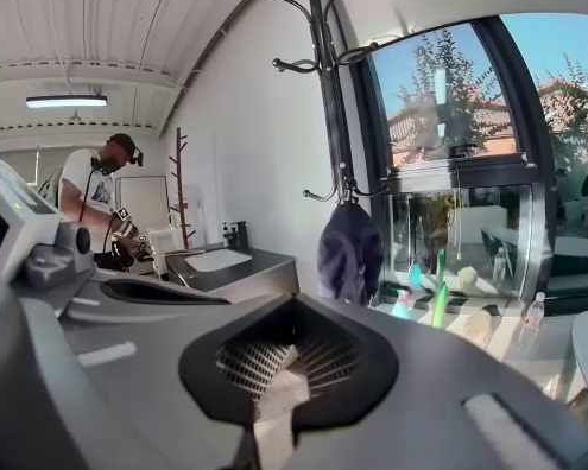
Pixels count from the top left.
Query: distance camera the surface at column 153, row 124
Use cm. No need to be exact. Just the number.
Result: 265
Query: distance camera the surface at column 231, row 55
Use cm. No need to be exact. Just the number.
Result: 99
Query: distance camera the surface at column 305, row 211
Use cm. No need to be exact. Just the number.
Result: 79
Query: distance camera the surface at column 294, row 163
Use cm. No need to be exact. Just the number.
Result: 78
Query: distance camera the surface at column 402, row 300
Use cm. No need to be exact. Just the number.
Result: 68
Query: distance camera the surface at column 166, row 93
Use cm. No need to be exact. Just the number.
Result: 188
